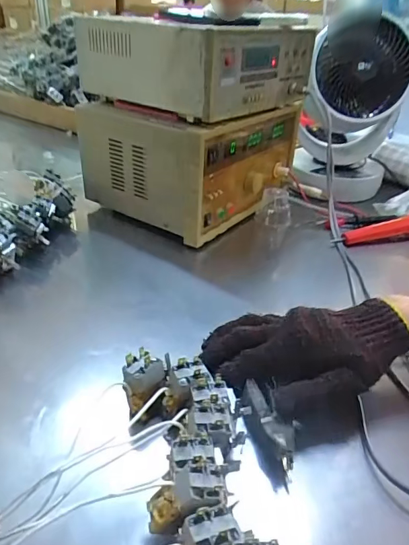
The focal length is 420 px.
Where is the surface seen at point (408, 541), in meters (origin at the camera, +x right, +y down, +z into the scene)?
(0.213, 0.280, 0.438)

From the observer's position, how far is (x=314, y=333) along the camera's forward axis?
1.255ft

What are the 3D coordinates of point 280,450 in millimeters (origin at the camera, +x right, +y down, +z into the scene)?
(59, 138, 326)

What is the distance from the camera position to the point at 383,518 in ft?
1.48

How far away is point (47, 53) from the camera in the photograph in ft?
3.90

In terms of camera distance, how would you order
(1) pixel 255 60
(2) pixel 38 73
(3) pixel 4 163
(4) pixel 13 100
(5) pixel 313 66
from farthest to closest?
(3) pixel 4 163 > (4) pixel 13 100 > (2) pixel 38 73 > (5) pixel 313 66 > (1) pixel 255 60

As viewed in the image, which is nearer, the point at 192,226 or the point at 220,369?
the point at 220,369

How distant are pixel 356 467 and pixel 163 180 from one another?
454 mm

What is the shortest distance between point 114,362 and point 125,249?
22.2 cm

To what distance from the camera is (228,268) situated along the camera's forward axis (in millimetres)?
683

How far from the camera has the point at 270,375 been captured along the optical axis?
1.233 ft

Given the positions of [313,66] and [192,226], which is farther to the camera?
[313,66]

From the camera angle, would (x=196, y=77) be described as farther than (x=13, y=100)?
No

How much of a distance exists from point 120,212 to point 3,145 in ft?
2.85

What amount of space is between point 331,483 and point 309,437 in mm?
151

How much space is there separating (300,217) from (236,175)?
0.516ft

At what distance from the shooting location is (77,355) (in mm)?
462

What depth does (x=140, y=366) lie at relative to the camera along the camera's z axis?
351mm

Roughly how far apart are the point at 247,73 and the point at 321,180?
12.23 inches

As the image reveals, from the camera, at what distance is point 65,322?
492mm

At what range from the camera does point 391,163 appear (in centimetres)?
90.0

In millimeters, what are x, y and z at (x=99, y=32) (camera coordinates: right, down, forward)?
(-149, -342, 598)

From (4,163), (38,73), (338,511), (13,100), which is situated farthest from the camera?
(4,163)
